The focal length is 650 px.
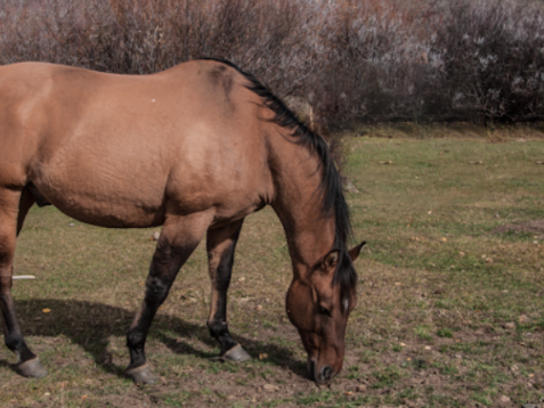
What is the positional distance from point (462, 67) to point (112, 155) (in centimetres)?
2086

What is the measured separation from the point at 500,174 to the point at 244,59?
6.63 meters

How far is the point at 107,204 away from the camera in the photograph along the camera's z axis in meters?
4.25

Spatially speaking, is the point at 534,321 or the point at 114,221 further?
the point at 534,321

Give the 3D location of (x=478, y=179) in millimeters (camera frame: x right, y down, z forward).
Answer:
(4245, -506, 13680)

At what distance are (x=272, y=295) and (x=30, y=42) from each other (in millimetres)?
13315

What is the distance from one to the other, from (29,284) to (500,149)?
44.6ft

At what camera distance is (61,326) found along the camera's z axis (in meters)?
5.41

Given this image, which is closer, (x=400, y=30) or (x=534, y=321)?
(x=534, y=321)

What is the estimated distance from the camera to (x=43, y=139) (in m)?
4.17

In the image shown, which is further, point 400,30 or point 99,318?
point 400,30

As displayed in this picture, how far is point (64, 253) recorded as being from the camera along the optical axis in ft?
26.1

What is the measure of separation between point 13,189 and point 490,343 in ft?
12.1

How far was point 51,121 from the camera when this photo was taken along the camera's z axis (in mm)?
4184

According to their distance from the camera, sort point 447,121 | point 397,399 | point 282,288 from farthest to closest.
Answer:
1. point 447,121
2. point 282,288
3. point 397,399

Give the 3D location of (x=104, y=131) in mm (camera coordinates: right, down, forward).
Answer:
(-1098, -475, 4181)

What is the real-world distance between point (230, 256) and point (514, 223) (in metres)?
6.03

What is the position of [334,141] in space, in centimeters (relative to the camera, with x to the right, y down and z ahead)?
(123, -123, 1288)

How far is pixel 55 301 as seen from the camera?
6.09 m

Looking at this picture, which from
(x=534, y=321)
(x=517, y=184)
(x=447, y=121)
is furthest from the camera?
(x=447, y=121)

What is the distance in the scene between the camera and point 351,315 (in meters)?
5.72

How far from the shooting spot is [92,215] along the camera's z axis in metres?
4.35

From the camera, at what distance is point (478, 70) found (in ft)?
74.5
